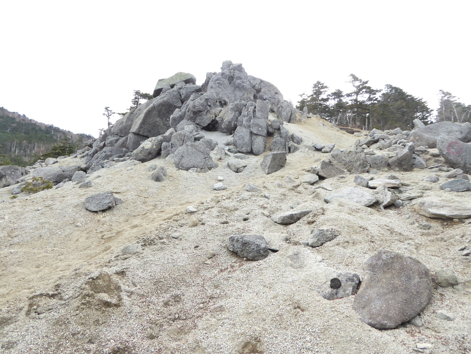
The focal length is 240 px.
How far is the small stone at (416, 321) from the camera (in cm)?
350.2
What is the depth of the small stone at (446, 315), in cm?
347.7
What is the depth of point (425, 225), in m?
6.195
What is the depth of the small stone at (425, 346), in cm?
308.8
